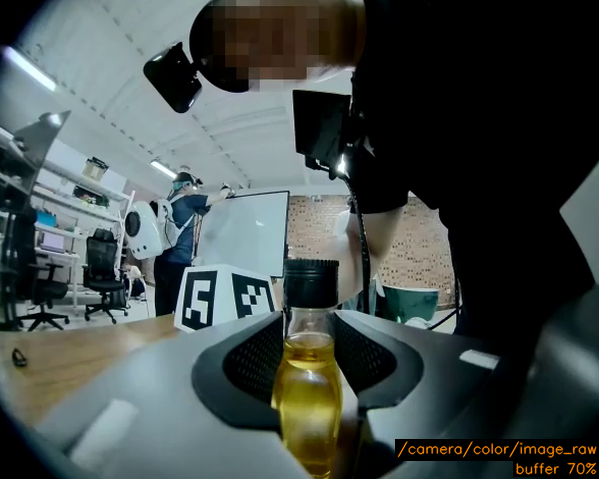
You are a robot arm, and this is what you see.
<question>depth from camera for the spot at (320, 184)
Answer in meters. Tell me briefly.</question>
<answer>Maybe 3.35 meters.</answer>
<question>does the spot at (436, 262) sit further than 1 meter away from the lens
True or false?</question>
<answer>True</answer>
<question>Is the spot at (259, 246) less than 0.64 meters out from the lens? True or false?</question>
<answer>False</answer>
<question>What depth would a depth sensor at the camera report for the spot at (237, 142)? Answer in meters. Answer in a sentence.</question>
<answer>The camera is 2.30 meters from the spot at (237, 142).</answer>
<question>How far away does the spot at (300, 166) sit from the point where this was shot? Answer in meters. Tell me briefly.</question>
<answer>Close to 2.99 meters.</answer>
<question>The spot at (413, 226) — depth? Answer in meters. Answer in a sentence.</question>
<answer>Its depth is about 2.83 meters.</answer>
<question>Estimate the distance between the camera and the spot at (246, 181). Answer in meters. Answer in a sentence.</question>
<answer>It's 3.48 meters away.</answer>
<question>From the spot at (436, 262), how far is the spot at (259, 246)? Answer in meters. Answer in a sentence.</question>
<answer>My estimate is 3.55 meters.</answer>
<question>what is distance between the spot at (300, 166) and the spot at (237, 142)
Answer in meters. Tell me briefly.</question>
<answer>Around 1.29 meters.</answer>
